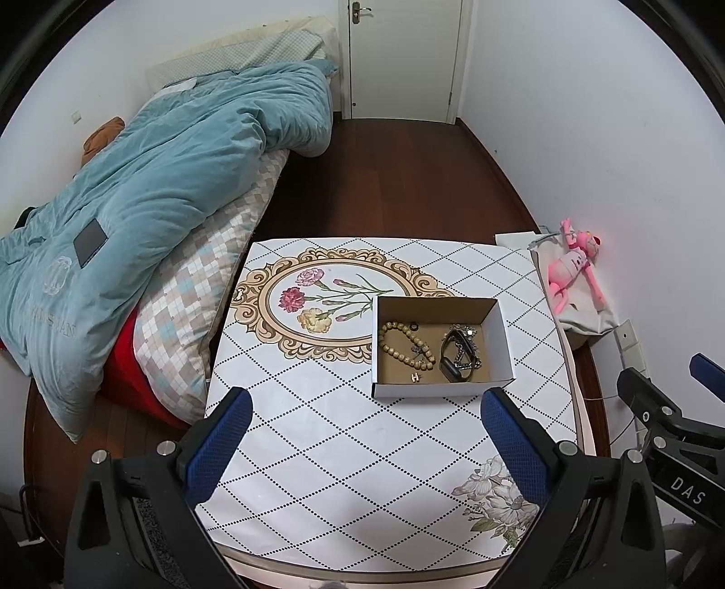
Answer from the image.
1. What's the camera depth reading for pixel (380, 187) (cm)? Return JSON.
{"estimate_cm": 131}
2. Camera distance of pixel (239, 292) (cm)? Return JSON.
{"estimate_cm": 45}
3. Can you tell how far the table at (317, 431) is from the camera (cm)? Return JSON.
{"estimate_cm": 33}
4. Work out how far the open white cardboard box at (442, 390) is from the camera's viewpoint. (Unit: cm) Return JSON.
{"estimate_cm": 32}
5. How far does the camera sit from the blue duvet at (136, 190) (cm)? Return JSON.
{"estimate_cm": 35}
